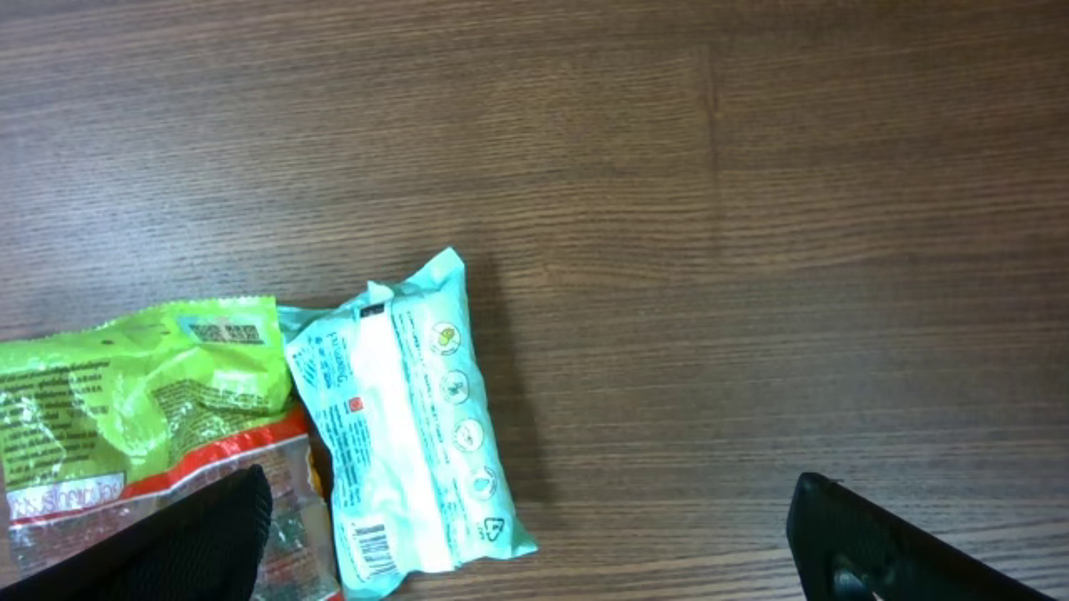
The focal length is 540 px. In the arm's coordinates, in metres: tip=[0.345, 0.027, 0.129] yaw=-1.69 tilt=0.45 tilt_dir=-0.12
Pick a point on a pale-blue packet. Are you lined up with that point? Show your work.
Pale-blue packet: at (410, 436)
Spot straight below the gripper: (530, 388)
Gap right in the picture ≈ -0.046 m
Gap up in the picture ≈ -0.015 m
Picture right, in the arm's axes = (cos(yaw), sin(yaw)) = (cos(-1.69), sin(-1.69)) = (-0.119, -0.993)
Picture up, in the arm's axes = (-sin(yaw), cos(yaw)) = (0.993, -0.119)
Move = gap right × picture right + gap up × picture up = -0.046 × (-0.119, -0.993) + (-0.015) × (0.993, -0.119) = (-0.009, 0.047) m
Goal = tip + move = (0.345, 0.027) + (-0.009, 0.047) = (0.336, 0.074) m
Length of the move = √((-0.009)² + 0.047²) = 0.048 m
Lined up (within 0.02 m)? 0.048 ≥ 0.02, so no
